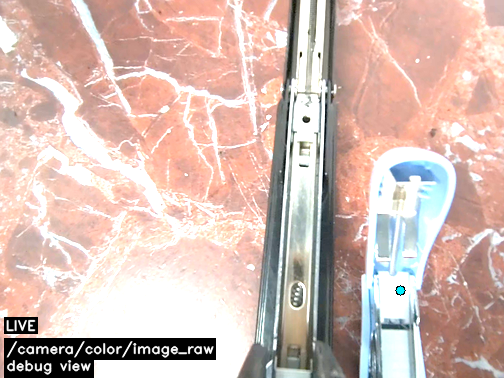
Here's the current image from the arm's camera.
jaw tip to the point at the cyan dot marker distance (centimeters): 5.9
